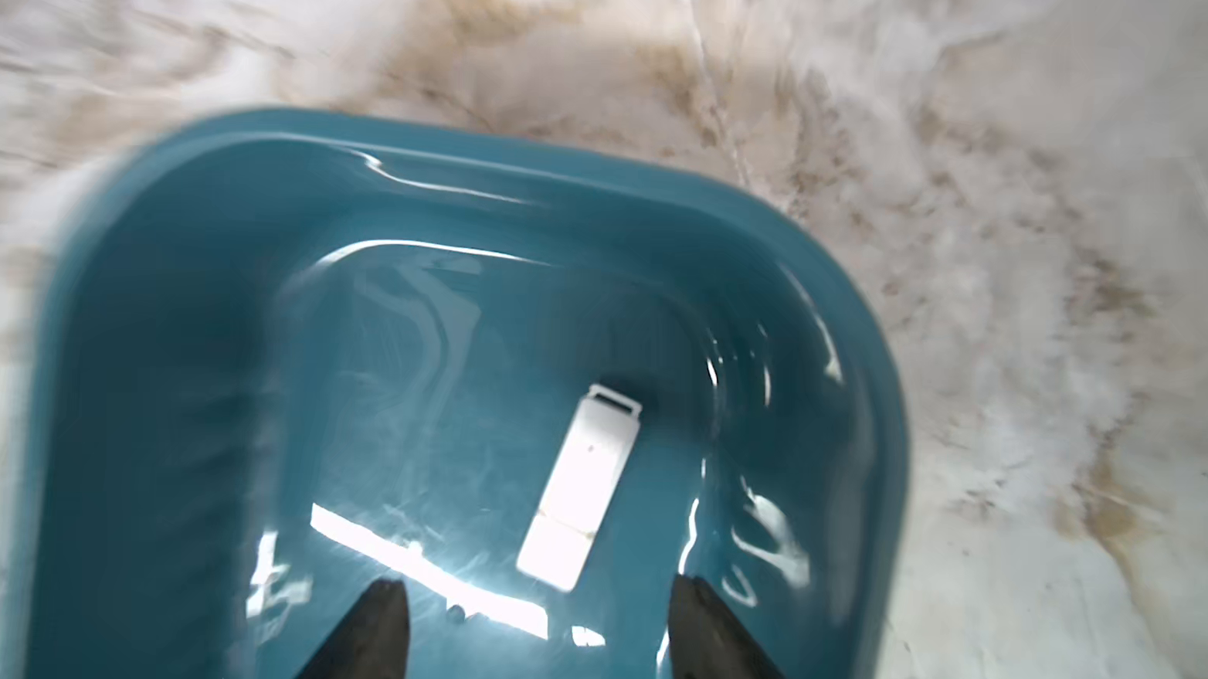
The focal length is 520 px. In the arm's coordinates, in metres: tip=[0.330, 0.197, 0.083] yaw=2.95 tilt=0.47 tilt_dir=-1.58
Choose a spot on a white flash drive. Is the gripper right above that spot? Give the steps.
White flash drive: pixel (605, 422)
Spot straight below the gripper: (561, 497)
Error right in the picture: about 0.012 m
Error up in the picture: about 0.021 m
Picture right, in the arm's axes = (cos(yaw), sin(yaw)) = (cos(2.95), sin(2.95)) = (-0.982, 0.190)
Picture up, in the arm's axes = (-sin(yaw), cos(yaw)) = (-0.190, -0.982)
Move = error right * picture right + error up * picture up = 0.012 * (-0.982, 0.190) + 0.021 * (-0.190, -0.982) = (-0.016, -0.018) m
Goal = tip + move = (0.330, 0.197) + (-0.016, -0.018) = (0.314, 0.179) m
Distance to move = sqrt((-0.016)^2 + (-0.018)^2) = 0.024 m
Lined up (within 0.02 m)? 0.024 >= 0.02, so no
